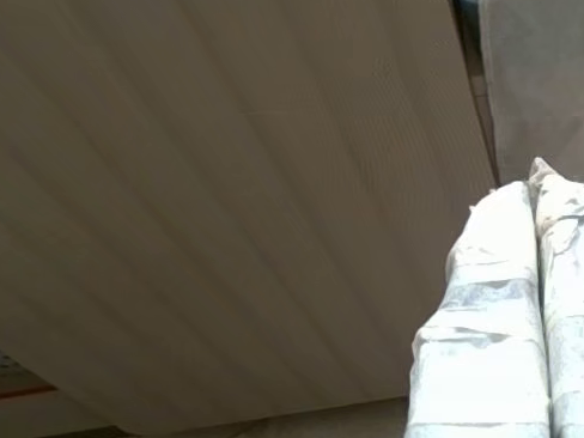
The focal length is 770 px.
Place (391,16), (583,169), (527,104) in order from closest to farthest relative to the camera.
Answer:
(391,16) < (527,104) < (583,169)

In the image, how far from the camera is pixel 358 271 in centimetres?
54.3

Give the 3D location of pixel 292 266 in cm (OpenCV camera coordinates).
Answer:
(0.4, 3.3, 54.2)

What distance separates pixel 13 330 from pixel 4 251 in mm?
107

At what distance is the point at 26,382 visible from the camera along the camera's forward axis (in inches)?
32.52

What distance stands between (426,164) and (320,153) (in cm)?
6.2

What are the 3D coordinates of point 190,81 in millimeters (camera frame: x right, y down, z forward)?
(-48, -69, 411)

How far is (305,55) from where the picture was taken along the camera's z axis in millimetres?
388

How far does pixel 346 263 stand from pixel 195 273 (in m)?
0.104

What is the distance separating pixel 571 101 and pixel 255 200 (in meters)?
0.199

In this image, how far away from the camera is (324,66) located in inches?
15.44

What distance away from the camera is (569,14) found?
1.228ft

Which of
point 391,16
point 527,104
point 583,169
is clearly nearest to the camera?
point 391,16

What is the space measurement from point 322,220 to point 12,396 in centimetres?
44.9

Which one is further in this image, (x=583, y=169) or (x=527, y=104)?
(x=583, y=169)

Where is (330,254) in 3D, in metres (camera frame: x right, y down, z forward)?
(0.029, 0.024, 0.529)

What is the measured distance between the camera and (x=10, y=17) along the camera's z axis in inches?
15.31

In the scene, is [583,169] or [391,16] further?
[583,169]

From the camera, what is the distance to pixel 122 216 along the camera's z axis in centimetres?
50.8

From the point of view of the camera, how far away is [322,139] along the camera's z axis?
0.437 meters

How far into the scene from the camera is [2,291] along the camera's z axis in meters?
0.585

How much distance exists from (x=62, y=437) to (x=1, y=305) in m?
0.323
